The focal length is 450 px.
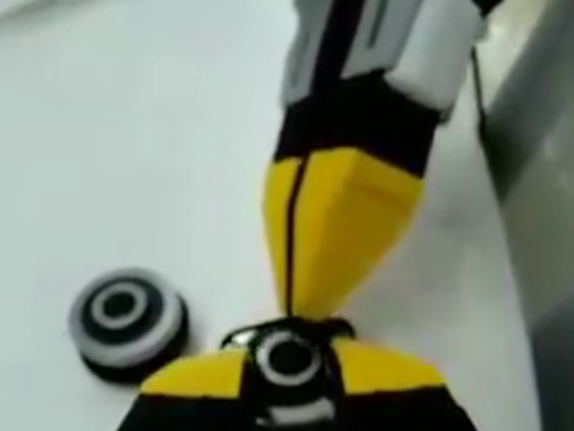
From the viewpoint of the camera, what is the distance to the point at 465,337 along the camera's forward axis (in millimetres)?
151

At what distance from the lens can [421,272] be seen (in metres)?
0.177

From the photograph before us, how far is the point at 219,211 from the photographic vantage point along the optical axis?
0.703ft

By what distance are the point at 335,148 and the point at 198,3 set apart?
504mm

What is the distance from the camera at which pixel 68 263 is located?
19.1 cm

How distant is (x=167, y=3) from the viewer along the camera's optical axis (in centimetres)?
55.0

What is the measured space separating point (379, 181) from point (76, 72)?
14.38 inches

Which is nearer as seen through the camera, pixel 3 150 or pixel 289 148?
pixel 289 148

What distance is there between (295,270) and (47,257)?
13.8 centimetres

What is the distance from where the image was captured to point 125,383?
0.144 metres

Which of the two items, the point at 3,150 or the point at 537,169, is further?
the point at 3,150

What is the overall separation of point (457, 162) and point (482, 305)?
0.310 feet

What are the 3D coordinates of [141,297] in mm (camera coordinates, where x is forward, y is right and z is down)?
(149, -50, 30)

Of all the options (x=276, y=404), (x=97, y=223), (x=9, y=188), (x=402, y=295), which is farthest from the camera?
(x=9, y=188)

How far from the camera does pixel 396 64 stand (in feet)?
0.344

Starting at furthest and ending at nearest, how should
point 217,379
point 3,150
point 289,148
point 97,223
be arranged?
point 3,150 > point 97,223 > point 289,148 > point 217,379

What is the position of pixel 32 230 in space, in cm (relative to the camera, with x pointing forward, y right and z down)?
(20.9, -13.3, 1.2)

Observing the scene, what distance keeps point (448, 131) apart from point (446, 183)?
52 millimetres

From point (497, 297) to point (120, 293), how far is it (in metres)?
0.141

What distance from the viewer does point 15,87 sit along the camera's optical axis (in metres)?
0.368

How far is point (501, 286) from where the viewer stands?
0.165 m

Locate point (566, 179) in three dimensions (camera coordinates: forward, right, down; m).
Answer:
(0.197, 0.143, -0.013)

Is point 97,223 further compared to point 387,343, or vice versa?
point 97,223
